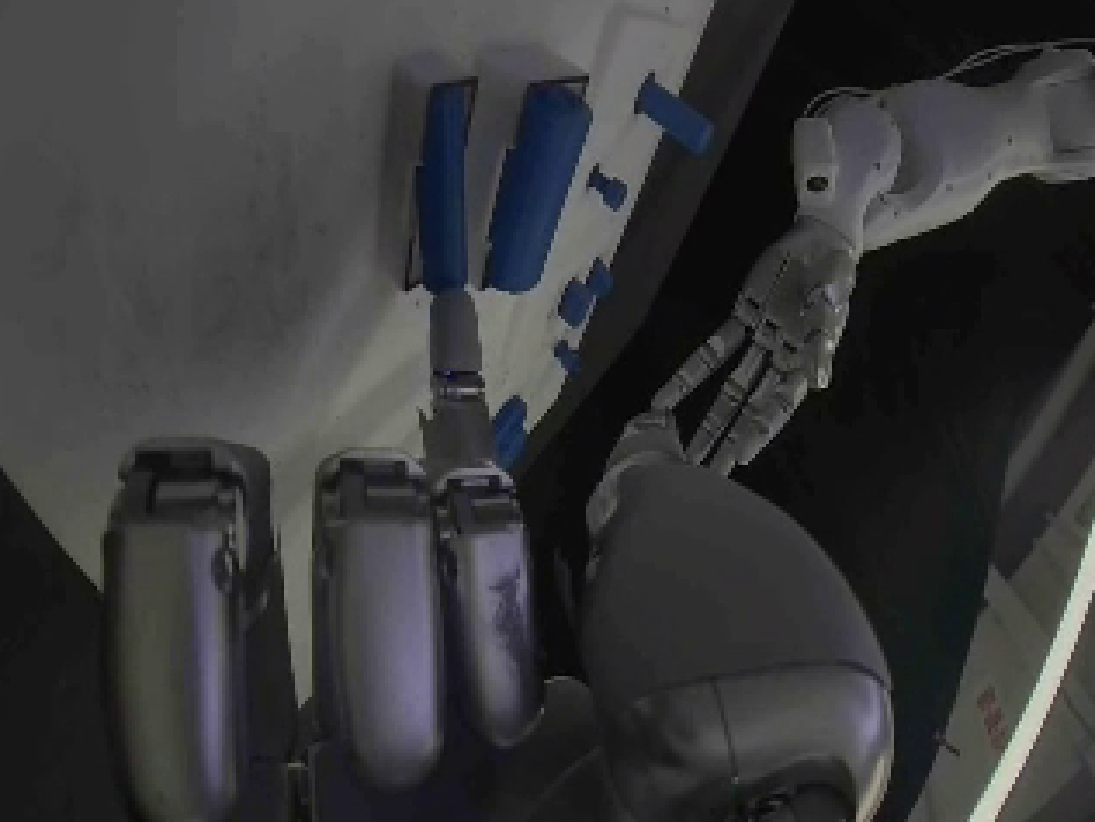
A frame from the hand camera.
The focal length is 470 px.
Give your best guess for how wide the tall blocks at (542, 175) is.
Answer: Around 23 mm
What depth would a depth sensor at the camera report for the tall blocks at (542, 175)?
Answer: Around 149 mm
